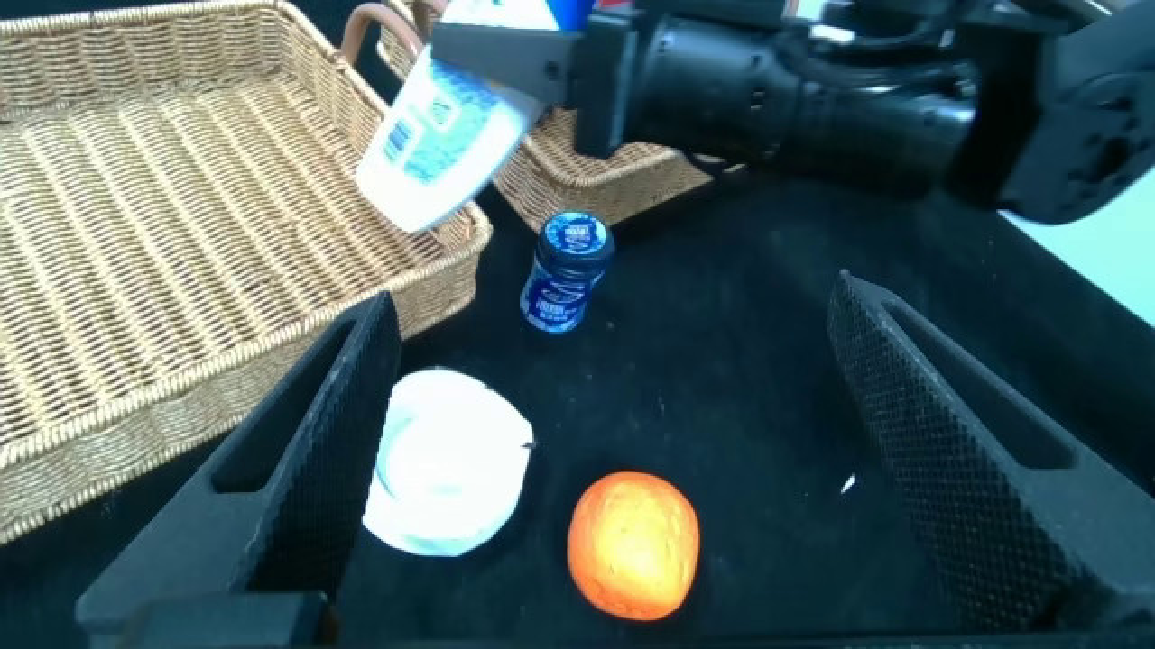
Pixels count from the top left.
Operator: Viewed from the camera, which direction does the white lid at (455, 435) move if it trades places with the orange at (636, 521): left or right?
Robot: right
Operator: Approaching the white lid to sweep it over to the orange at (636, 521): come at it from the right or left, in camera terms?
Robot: left
